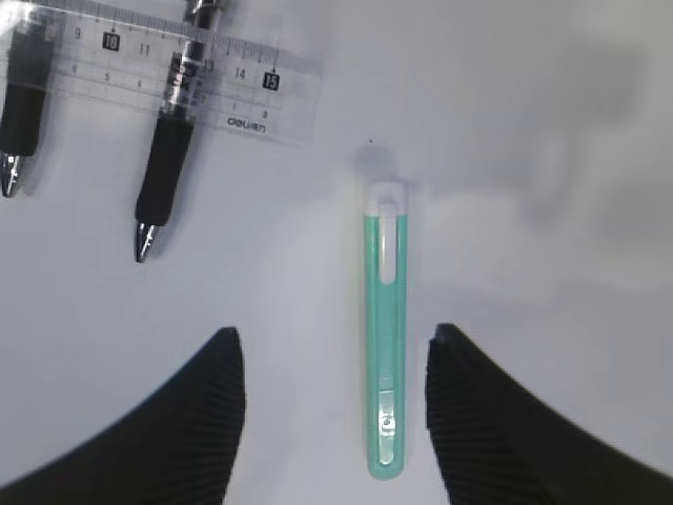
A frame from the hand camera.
Query: Please report the left/right offset of the green knife from the gripper. Give it in cm. Reply in plain English.
Result: The arm's lateral step to align the jaws with the green knife is 2.1 cm right.
Query: Is the green knife beyond where the jaws end up after a 14 cm advance along their pointing direction? Reply YES or NO.
Result: NO.
